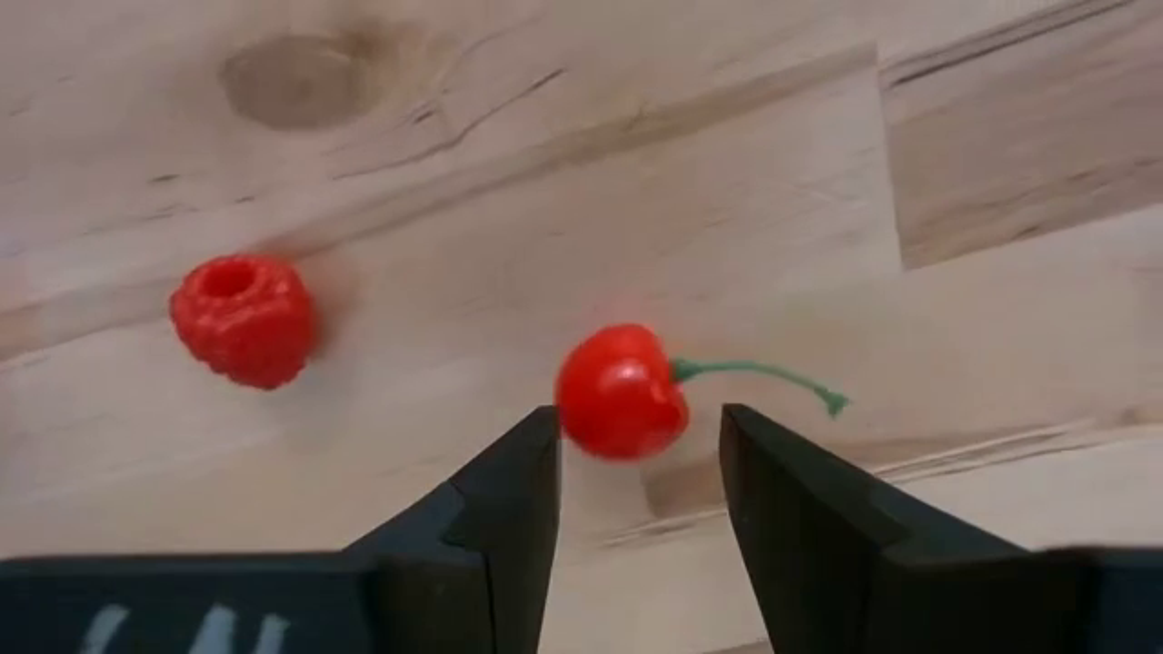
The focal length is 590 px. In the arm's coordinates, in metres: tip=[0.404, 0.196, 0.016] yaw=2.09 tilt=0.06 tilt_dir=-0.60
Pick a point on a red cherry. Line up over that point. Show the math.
Red cherry: pixel (620, 393)
Going straight down, the gripper lands at: (649, 414)
Gap right in the image ≈ -0.006 m
Gap up in the image ≈ 0.003 m
Image right, in the arm's axes = (cos(yaw), sin(yaw)) = (cos(2.09), sin(2.09)) = (-0.496, 0.868)
Image up, in the arm's axes = (-sin(yaw), cos(yaw)) = (-0.868, -0.496)
Move = gap right × image right + gap up × image up = -0.006 × (-0.496, 0.868) + 0.003 × (-0.868, -0.496) = (0.000, -0.007) m
Target = tip + move = (0.404, 0.196) + (0.000, -0.007) = (0.404, 0.189) m
Length of the move = √(0.000² + (-0.007)²) = 0.007 m
Lined up before moving (within 0.02 m)? 0.007 < 0.02, so yes
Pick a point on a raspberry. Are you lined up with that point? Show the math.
Raspberry: pixel (244, 318)
Going straight down, the gripper lands at: (649, 414)
Gap right in the image ≈ -0.073 m
Gap up in the image ≈ 0.020 m
Image right, in the arm's axes = (cos(yaw), sin(yaw)) = (cos(2.09), sin(2.09)) = (-0.496, 0.868)
Image up, in the arm's axes = (-sin(yaw), cos(yaw)) = (-0.868, -0.496)
Move = gap right × image right + gap up × image up = -0.073 × (-0.496, 0.868) + 0.020 × (-0.868, -0.496) = (0.019, -0.073) m
Target = tip + move = (0.404, 0.196) + (0.019, -0.073) = (0.423, 0.123) m
Length of the move = √(0.019² + (-0.073)²) = 0.075 m
Lined up (within 0.02 m)? 0.075 ≥ 0.02, so no
